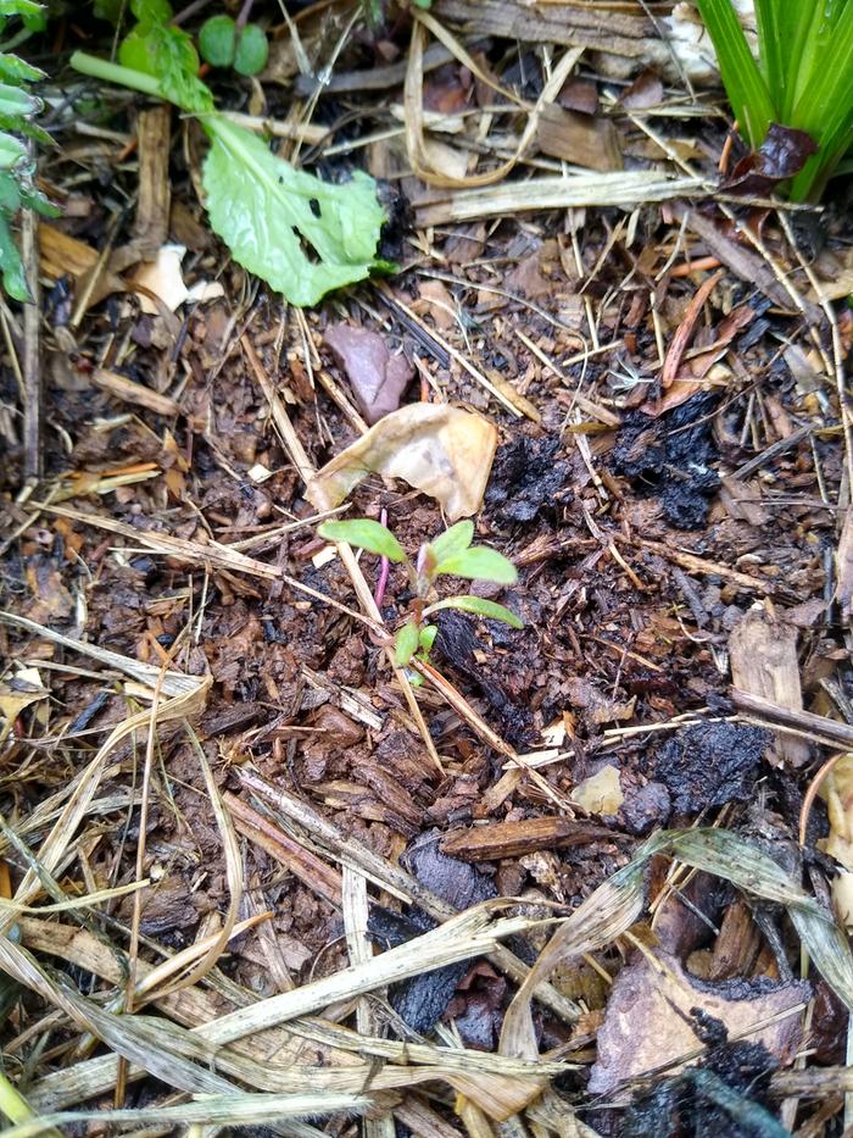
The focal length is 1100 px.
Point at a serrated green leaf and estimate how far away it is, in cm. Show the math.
Position in the image: (288, 216)
Edges: (202, 123), (366, 275)
Size in the image = √((366 - 202)² + (275 - 123)²) = 224 px
Real size ≈ 4.9 cm
Distance = focal length · real size / size in the image = 1100 · 4.9 / 224 = 24.1 cm
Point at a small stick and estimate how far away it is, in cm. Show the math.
Position in the image: (31, 354)
Edges: (31, 210), (33, 481)
Size in the image = √((33 - 31)² + (481 - 210)²) = 271 px
Real size ≈ 5.8 cm
Distance = focal length · real size / size in the image = 1100 · 5.8 / 271 = 23.5 cm
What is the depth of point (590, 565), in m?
0.217
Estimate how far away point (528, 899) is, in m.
0.196
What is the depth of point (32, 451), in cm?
23.6
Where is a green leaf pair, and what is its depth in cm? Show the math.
Position in the image: (424, 576)
Edges: (322, 525), (522, 625)
Size in the image = √((522 - 322)² + (625 - 525)²) = 224 px
Real size ≈ 4.0 cm
Distance = focal length · real size / size in the image = 1100 · 4.0 / 224 = 19.6 cm
